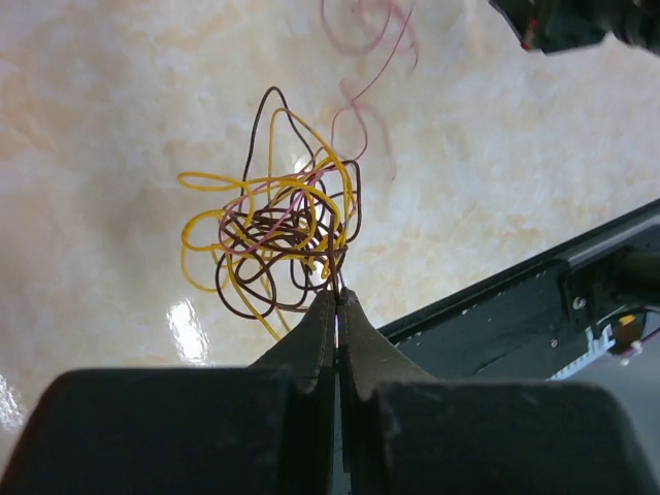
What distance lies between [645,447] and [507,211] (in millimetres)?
394

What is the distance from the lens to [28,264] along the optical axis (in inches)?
9.28

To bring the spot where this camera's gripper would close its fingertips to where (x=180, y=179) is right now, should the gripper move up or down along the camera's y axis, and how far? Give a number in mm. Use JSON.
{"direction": "up", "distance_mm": 65}

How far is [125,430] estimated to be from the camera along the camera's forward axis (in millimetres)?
31

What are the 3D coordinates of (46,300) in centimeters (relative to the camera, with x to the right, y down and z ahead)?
(-17.4, 3.2, 24.1)

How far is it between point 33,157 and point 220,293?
0.450 feet

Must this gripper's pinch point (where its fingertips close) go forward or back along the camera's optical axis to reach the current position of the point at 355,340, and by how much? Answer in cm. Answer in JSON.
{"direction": "back", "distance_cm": 5.5}

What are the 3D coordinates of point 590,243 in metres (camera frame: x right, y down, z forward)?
(0.286, -0.005, 0.448)

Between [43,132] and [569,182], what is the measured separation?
46.5 cm

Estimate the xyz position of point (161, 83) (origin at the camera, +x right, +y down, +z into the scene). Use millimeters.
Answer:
(-112, -107, 258)

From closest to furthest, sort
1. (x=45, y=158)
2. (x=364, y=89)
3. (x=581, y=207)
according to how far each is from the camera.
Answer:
(x=45, y=158) < (x=364, y=89) < (x=581, y=207)

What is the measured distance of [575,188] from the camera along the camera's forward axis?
1.418 feet

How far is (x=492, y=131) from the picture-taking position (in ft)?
1.24

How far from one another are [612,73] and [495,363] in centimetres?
34.6

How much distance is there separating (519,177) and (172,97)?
0.32 metres

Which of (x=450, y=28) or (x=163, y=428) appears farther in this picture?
(x=450, y=28)

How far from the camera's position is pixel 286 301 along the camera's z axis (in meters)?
0.30

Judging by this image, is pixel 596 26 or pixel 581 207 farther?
pixel 581 207

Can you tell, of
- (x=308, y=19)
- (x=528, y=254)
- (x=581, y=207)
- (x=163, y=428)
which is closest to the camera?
(x=163, y=428)

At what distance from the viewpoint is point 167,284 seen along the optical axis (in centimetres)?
26.9

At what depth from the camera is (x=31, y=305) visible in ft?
0.78

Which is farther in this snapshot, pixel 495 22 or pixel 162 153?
pixel 495 22

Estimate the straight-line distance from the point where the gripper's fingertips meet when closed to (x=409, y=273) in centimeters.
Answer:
21.1

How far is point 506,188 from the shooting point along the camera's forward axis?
390 mm

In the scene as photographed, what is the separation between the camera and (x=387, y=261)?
340 mm

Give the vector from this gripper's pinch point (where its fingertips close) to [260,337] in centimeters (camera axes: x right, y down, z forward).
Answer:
(-5.6, 4.7, 15.0)

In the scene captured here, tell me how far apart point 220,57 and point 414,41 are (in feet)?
0.53
